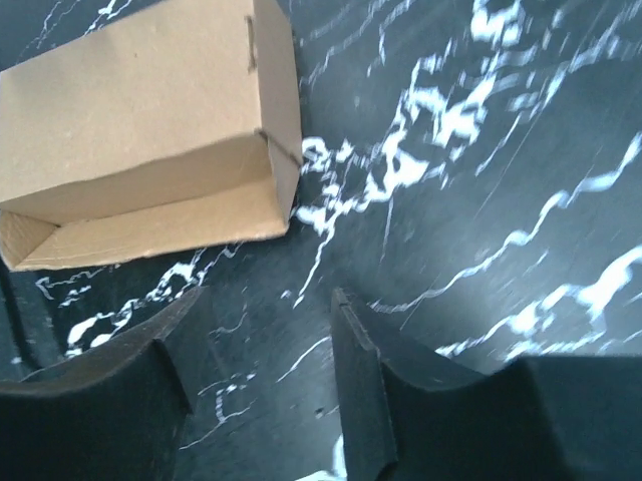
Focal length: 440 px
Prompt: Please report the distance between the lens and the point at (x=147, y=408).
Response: 7.6 cm.

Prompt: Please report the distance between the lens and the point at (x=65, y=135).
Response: 23.1 cm.

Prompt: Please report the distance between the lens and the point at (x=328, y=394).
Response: 21.2 cm.

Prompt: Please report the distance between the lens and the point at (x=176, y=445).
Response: 9.7 cm.

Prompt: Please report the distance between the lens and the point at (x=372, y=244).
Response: 21.9 cm.

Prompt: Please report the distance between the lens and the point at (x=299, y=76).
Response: 25.1 cm.

